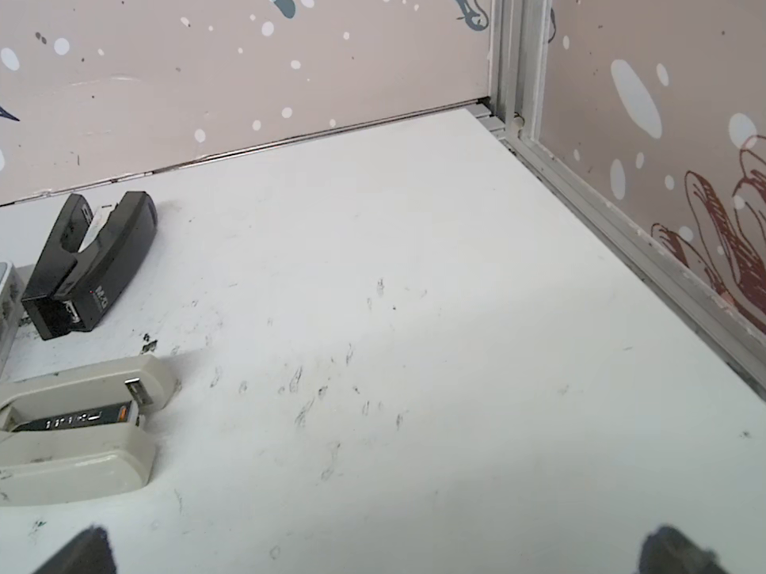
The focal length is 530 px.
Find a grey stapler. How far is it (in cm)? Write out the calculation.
Position in the image: (46, 439)
Edge pixels: (22, 381), (46, 503)
Apparent span = √((46 - 22)² + (503 - 381)²) = 124 px
True span ≈ 5.0 cm
Distance from the camera = focal length × true span / apparent span = 530 × 5.0 / 124 = 21.4 cm
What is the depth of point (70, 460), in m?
0.207
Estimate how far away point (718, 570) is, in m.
0.081
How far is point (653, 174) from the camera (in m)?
0.384
